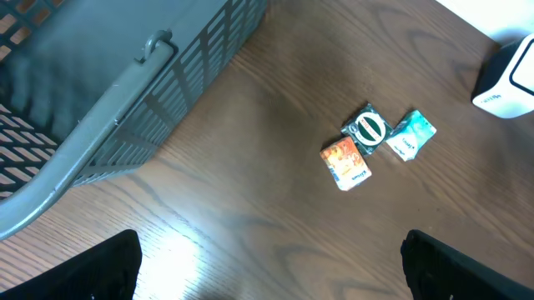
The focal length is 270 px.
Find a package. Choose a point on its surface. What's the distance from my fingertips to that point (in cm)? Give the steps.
Where the fingertips would meet: pixel (266, 246), depth: about 9.5 cm
Package: pixel (342, 157), depth: about 42.8 cm
Ahead = object depth - fingertip depth = 42.8 - 9.5 = 33.3 cm
Right of the fingertips: about 11.7 cm
Down from the fingertips: about -2.3 cm
Straight-line distance = sqrt(ahead^2 + right^2 + down^2) = sqrt(33.3^2 + 11.7^2 + (-2.3)^2) = 35.4 cm
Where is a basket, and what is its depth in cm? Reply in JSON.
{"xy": [92, 115], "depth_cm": 17.2}
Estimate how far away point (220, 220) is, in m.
0.42
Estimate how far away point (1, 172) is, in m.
0.27
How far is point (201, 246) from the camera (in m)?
0.41
